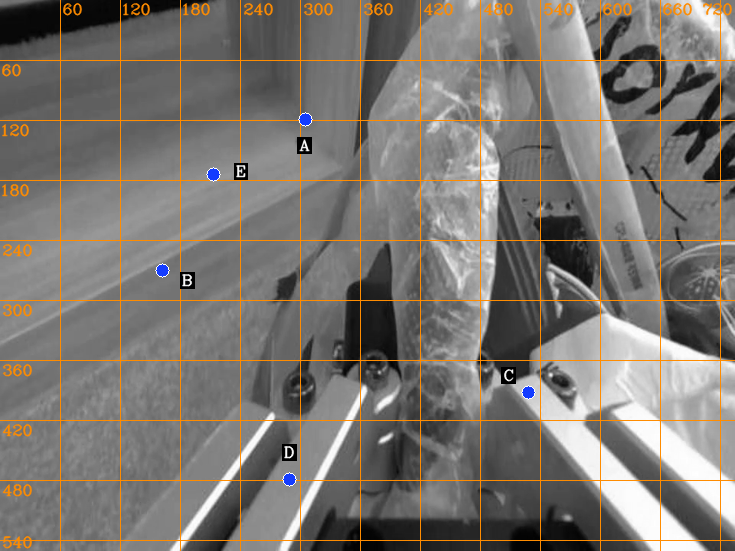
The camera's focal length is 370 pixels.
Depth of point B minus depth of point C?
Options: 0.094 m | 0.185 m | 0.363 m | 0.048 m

0.363 m

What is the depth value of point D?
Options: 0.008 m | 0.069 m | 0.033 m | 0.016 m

0.069 m

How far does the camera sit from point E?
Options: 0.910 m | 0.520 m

0.520 m

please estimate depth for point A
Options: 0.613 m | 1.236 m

0.613 m

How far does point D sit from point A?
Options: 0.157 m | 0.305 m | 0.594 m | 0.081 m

0.594 m

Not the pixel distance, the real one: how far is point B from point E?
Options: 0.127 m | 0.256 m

0.127 m

